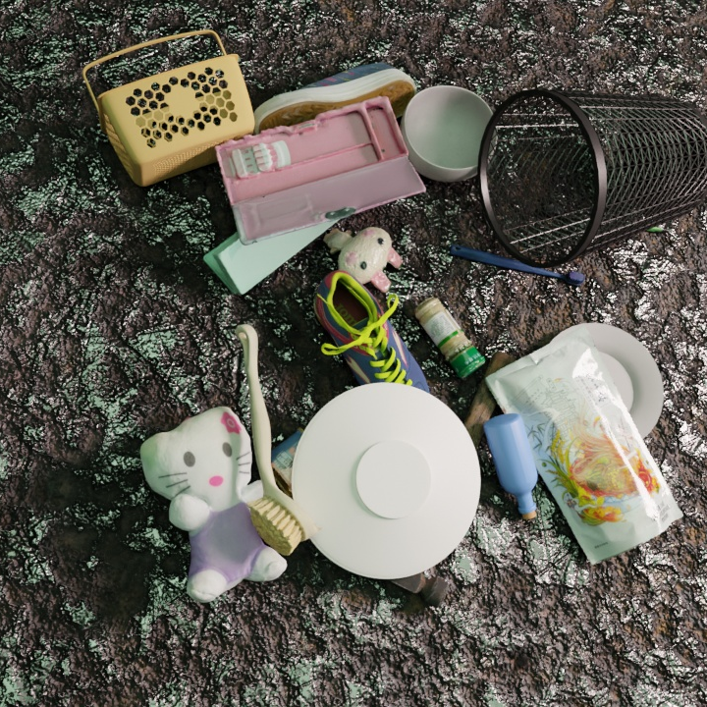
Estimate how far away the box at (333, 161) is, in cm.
111.3
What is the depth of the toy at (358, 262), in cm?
117.6
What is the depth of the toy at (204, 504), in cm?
103.2
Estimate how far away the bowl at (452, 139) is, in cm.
123.5
